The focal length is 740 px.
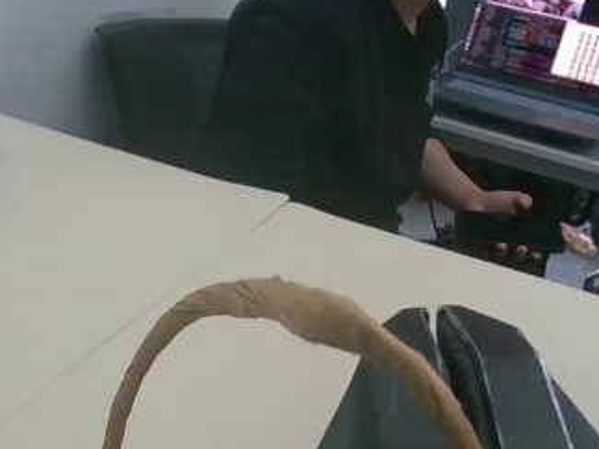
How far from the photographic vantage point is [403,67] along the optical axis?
3.201 feet

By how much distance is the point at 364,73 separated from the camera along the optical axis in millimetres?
934

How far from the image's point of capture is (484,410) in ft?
0.220

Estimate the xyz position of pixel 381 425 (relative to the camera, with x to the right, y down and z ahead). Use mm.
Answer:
(7, 18, 65)

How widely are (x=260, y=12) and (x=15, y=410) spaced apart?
0.614 m

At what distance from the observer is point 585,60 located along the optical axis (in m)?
1.406

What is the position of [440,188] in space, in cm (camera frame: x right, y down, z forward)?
(22.2, -5.6, 115.0)

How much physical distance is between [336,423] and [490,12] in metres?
1.515

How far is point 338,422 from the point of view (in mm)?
72

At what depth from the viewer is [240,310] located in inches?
3.05

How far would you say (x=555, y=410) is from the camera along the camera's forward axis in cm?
6.8

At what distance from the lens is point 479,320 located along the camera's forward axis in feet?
0.276

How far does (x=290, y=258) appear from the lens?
0.706 meters

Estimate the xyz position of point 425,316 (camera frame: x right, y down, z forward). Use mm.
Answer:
(15, 11, 86)
